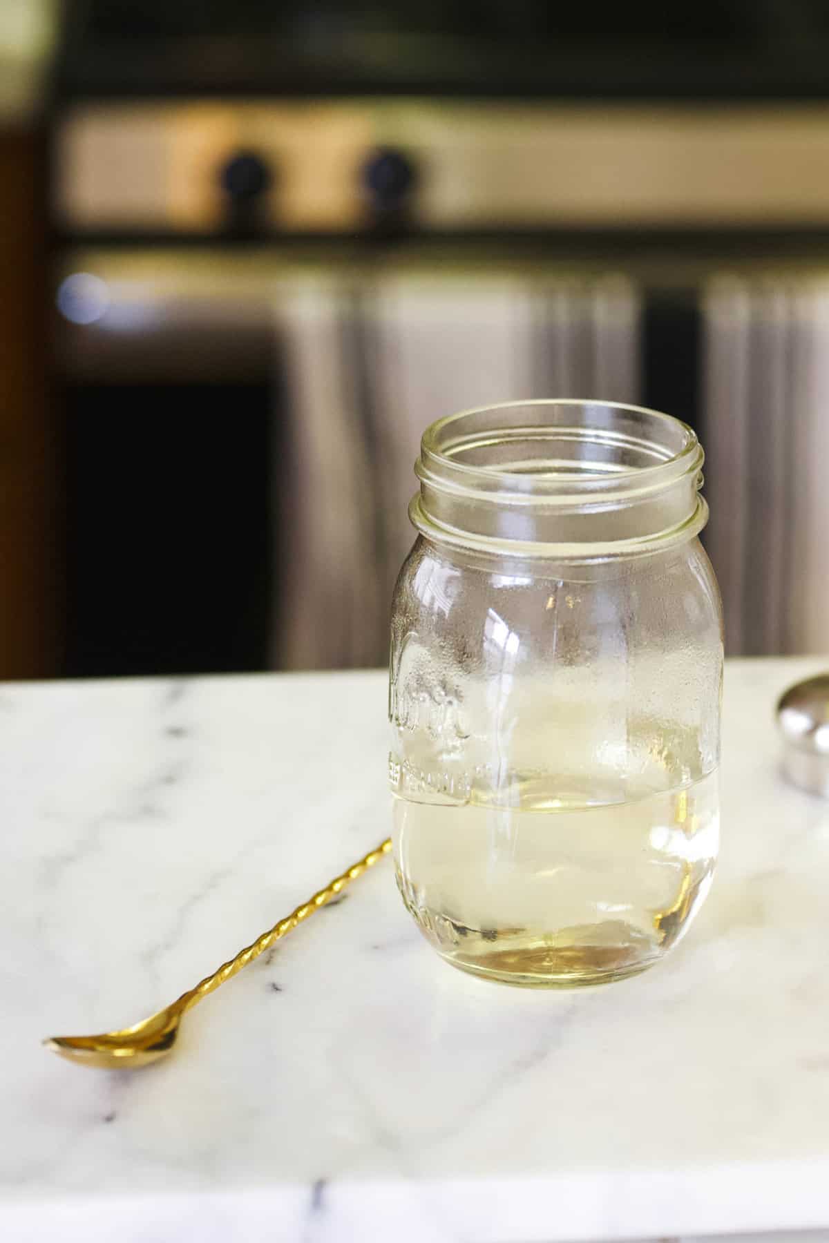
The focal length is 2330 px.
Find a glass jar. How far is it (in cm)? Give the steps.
Pixel: (553, 690)
Endpoints: (548, 983), (563, 402)
Size in the image = sqrt((563 - 548)^2 + (983 - 402)^2) = 581 px
Physical size: about 14.4 cm
Distance from the camera = focal length * physical size / size in the image = 2330 * 14.4 / 581 = 57.7 cm
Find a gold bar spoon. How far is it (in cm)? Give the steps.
Pixel: (170, 1017)
Endpoints: (81, 1064), (389, 848)
Size in the image = sqrt((389 - 81)^2 + (1064 - 848)^2) = 376 px
Physical size: about 8.9 cm
Distance from the camera = focal length * physical size / size in the image = 2330 * 8.9 / 376 = 55.2 cm
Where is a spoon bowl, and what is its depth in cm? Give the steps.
Pixel: (122, 1043)
Endpoints: (48, 1048), (178, 1032)
Size in the image = sqrt((178 - 48)^2 + (1048 - 1032)^2) = 131 px
Physical size: about 3.1 cm
Distance from the camera = focal length * physical size / size in the image = 2330 * 3.1 / 131 = 55.1 cm
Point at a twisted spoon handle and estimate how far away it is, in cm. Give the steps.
Pixel: (278, 932)
Endpoints: (170, 1009), (389, 843)
Size in the image = sqrt((389 - 170)^2 + (1009 - 843)^2) = 275 px
Physical size: about 7.0 cm
Distance from the camera = focal length * physical size / size in the image = 2330 * 7.0 / 275 = 59.3 cm
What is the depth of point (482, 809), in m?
0.57
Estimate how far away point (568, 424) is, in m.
0.60
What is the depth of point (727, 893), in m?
0.63
